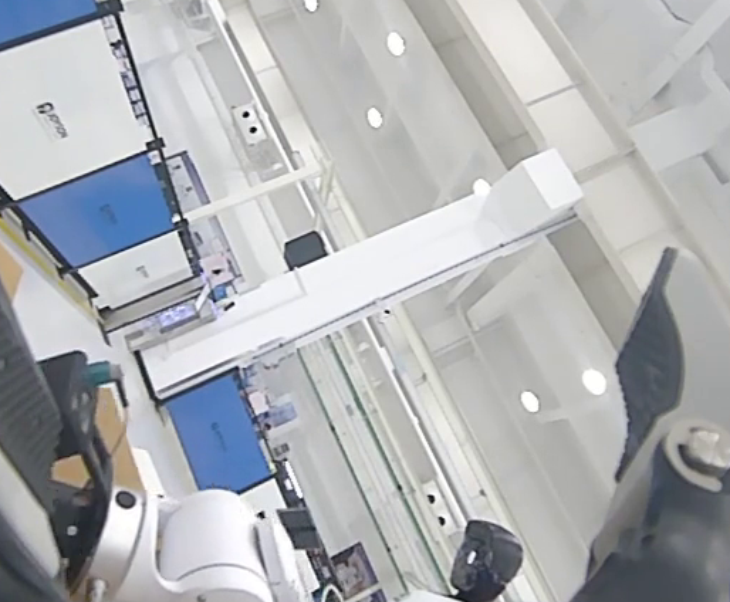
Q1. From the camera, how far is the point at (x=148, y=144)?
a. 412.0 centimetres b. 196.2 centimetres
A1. a

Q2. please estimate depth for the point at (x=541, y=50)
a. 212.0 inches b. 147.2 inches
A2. a

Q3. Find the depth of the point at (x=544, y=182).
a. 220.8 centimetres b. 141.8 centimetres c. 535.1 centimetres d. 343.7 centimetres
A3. c

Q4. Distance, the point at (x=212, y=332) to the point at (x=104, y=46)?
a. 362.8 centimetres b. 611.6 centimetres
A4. a

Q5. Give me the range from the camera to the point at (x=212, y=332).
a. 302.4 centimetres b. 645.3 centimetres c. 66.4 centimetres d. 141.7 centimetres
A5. b

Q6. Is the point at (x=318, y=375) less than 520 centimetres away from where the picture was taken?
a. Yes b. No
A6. b

